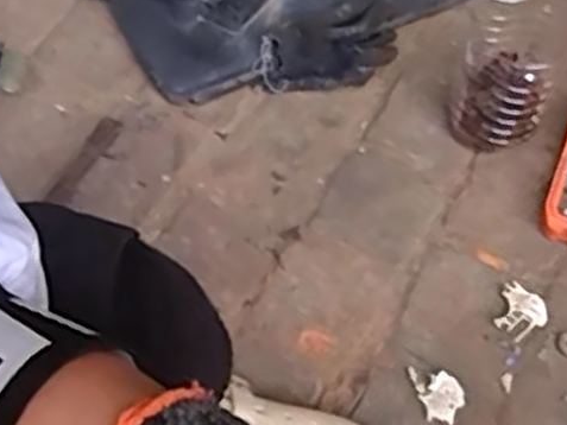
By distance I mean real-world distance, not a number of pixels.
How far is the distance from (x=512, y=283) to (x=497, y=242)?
0.143 feet

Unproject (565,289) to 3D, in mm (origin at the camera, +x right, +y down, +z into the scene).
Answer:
(273, 73, 876)

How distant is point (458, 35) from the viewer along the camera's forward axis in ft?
3.42

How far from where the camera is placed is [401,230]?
898mm

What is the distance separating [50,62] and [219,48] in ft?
0.64

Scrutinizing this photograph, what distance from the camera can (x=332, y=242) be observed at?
2.941 ft

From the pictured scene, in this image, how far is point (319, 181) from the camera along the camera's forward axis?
3.044ft

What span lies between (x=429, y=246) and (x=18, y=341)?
0.69m

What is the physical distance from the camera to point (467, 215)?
2.984ft

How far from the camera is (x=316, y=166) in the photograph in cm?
93.5

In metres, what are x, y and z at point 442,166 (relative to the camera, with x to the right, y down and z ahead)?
(0.167, -0.050, 0.936)

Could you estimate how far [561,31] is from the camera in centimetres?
102.8

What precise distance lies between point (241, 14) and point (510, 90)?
30.6 cm

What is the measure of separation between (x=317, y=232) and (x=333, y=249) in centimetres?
2.4

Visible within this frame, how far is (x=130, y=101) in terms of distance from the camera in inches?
37.92

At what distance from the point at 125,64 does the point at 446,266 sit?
416 mm

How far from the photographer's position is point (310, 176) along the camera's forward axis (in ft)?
3.05

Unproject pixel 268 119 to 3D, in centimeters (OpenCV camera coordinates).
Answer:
(-1.7, -10.3, 95.9)
